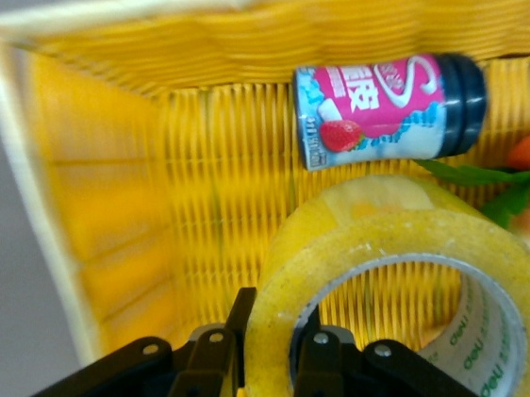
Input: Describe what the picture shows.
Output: A black gripper is at a roll of yellowish tape in a yellow woven basket, with a small pink, white and blue container with a dark lid and part of an orange object with green leaves nearby.
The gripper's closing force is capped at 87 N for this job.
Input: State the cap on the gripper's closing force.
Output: 87 N
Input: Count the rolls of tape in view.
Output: There is one roll of tape.
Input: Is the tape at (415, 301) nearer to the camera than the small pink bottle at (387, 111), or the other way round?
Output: The small pink bottle
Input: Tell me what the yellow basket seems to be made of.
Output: It seems to be made of woven strips, possibly plastic or wicker.
